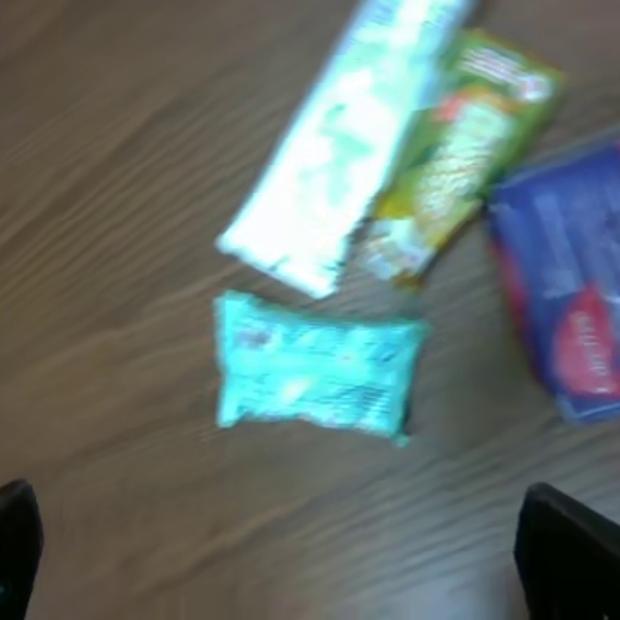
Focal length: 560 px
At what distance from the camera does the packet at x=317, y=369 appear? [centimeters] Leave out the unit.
34.2
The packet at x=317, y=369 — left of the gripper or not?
No
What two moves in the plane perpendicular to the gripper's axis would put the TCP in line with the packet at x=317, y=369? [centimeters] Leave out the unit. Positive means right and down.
(2.4, 10.5)
